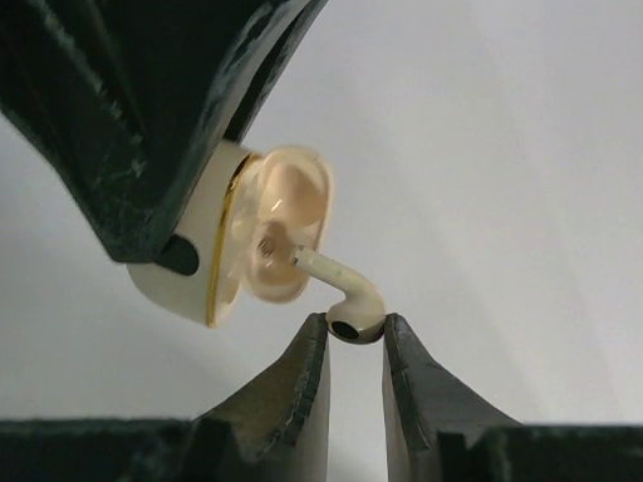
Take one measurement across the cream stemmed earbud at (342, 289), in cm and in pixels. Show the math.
True span ≈ 2.5 cm
Edges: (324, 256), (371, 342)
Apparent span = √((371 - 324)² + (342 - 256)²) = 98 px
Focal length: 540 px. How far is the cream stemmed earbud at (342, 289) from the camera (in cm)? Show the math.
Depth = focal length × true span / apparent span = 540 × 2.5 / 98 = 13.8 cm
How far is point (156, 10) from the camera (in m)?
0.090
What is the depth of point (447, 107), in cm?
58.7
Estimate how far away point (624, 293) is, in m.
0.613
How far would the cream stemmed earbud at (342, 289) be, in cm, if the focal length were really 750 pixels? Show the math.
Depth = focal length × true span / apparent span = 750 × 2.5 / 98 = 19.1 cm
